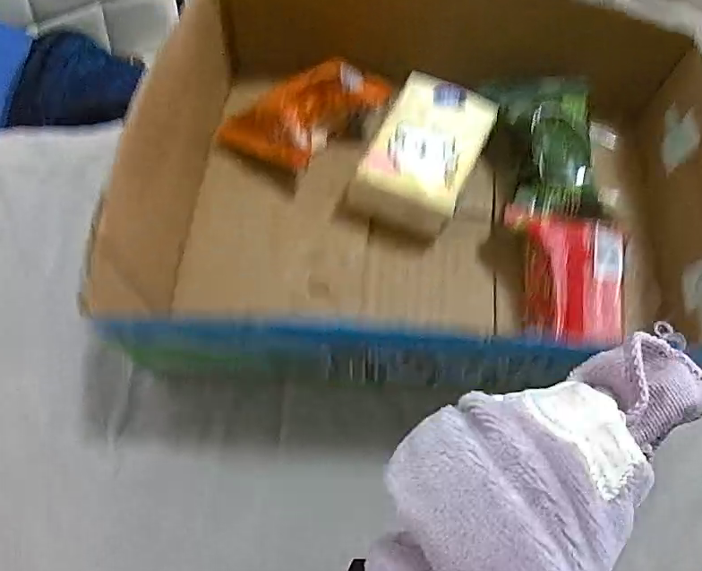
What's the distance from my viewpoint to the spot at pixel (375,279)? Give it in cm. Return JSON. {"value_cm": 34.6}
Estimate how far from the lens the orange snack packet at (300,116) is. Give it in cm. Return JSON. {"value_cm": 36.2}
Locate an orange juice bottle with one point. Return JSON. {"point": null}
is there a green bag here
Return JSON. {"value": true}
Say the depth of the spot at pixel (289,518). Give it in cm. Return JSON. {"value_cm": 28.8}
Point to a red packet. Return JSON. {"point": [573, 268]}
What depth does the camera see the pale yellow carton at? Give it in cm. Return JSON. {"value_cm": 33.0}
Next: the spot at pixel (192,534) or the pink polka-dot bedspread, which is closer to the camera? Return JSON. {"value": null}
